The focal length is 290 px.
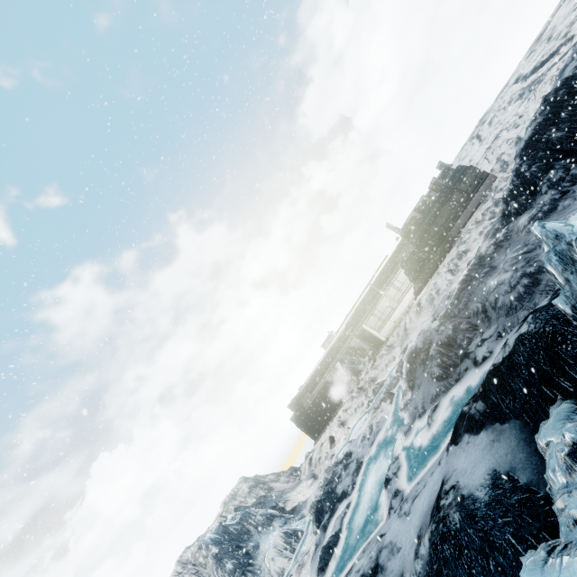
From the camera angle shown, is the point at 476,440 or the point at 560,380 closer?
the point at 560,380

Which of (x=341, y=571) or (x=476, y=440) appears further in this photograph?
(x=341, y=571)

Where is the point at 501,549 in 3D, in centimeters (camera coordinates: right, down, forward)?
(382, 467, 516)

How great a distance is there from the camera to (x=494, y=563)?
5125mm

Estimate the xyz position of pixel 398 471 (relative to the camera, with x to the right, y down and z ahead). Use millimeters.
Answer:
(4471, 7391, 11680)

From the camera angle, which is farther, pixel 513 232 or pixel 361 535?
pixel 513 232

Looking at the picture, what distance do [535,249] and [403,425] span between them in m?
9.71

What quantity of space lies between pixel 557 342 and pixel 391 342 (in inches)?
885

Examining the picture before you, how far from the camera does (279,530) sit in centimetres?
1938

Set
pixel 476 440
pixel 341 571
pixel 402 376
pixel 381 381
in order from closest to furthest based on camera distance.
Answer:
pixel 476 440
pixel 341 571
pixel 402 376
pixel 381 381

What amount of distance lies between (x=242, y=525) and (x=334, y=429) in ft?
35.4

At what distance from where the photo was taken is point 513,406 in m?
6.84

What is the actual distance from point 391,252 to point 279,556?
91.5ft

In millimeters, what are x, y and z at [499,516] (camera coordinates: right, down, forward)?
(4047, 4377, 5547)

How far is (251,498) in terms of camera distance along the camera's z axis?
1093 inches

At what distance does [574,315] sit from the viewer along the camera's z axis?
348 cm

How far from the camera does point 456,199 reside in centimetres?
2733

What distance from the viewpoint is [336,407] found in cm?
3169

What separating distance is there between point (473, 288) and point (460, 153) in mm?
48713

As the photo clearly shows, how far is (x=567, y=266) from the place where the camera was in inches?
133

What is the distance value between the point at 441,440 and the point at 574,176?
1299 cm

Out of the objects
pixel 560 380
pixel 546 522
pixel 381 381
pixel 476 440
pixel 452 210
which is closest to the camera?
pixel 546 522

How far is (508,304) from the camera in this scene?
10.5 metres
